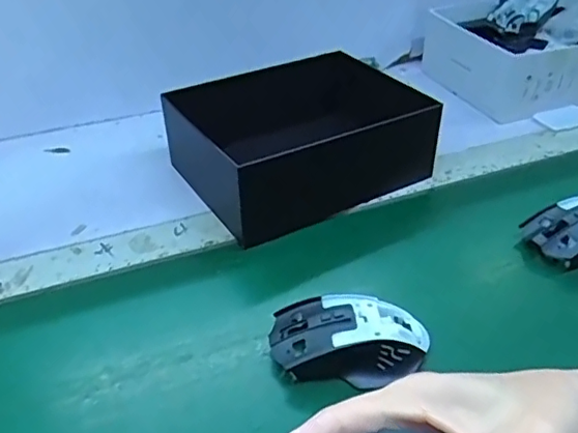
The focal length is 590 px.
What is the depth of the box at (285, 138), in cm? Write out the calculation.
Edges: (178, 173), (443, 107)
Actual span ≈ 28.9 cm
Apparent span = √((443 − 178)² + (173 − 107)²) = 273 px
Depth = focal length × actual span / apparent span = 590 × 28.9 / 273 = 62.5 cm
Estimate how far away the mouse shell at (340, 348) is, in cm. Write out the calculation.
Edges: (271, 330), (427, 352)
Actual span ≈ 11.6 cm
Apparent span = √((427 − 271)² + (352 − 330)²) = 158 px
Depth = focal length × actual span / apparent span = 590 × 11.6 / 158 = 43.3 cm
